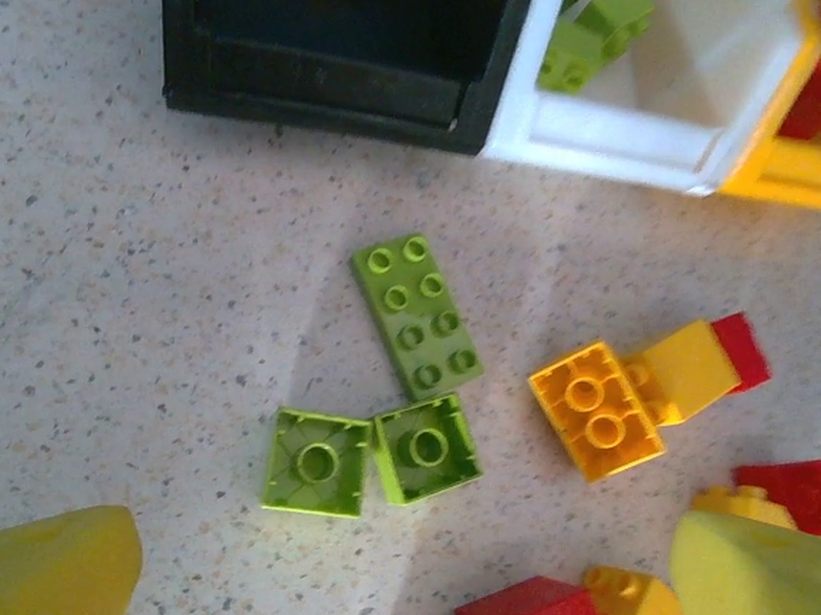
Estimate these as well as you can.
### Suppose a robot drags the small lime green lego at pixel (573, 58) a little to the right. Relative to the image, is that toward the centre or away from the centre?
Away from the centre.

### If the small lime green lego at pixel (573, 58) slides right in the image, does the sideways gap between it and the green square at pixel (317, 449) get smaller?
No.

